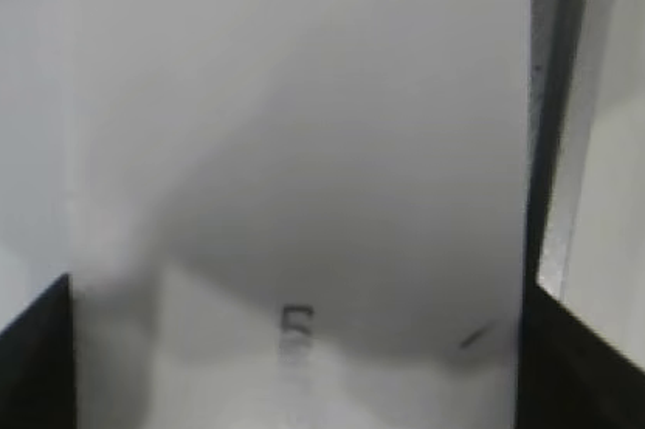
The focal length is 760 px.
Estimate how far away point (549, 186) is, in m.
0.130
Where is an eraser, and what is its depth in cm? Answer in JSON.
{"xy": [296, 127], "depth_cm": 9.5}
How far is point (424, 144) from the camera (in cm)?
9.5
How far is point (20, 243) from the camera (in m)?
0.134
